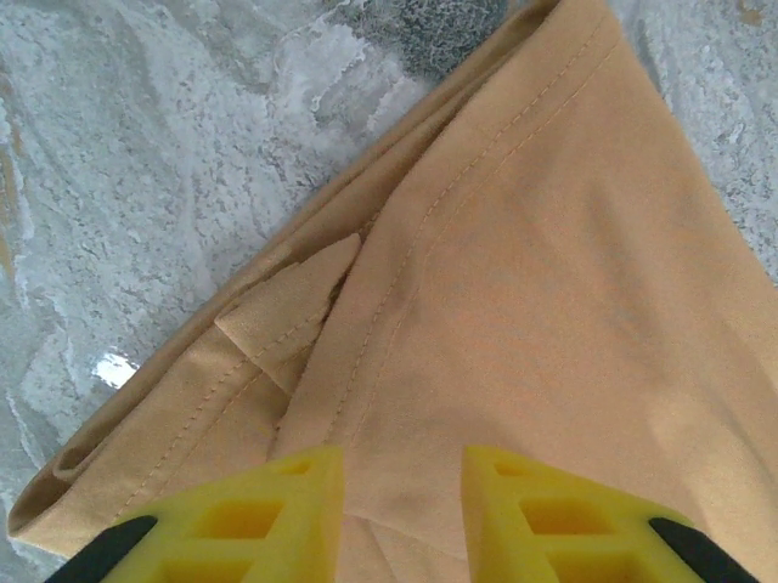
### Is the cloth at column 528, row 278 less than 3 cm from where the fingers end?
no

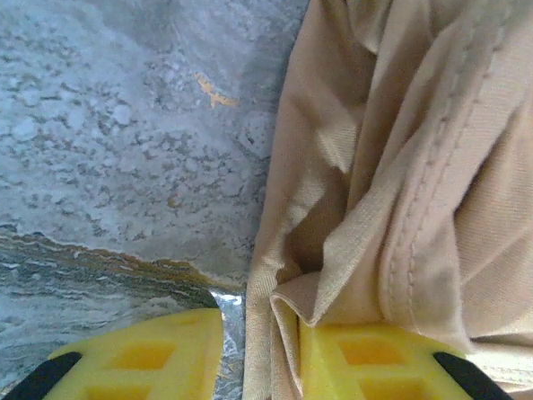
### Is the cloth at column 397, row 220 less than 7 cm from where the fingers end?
yes

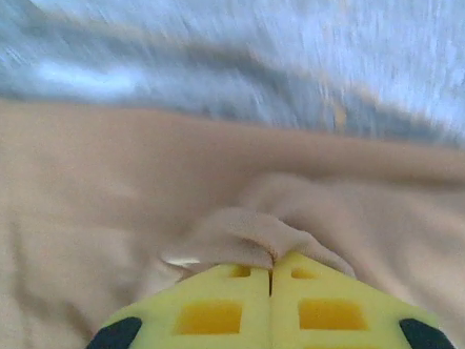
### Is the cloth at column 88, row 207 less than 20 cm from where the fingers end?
yes

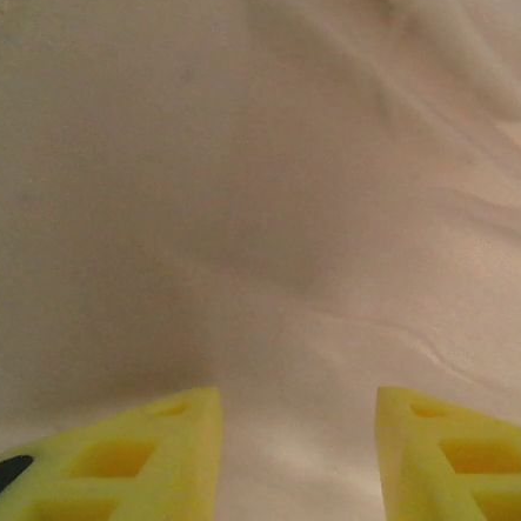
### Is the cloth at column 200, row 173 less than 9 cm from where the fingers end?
yes

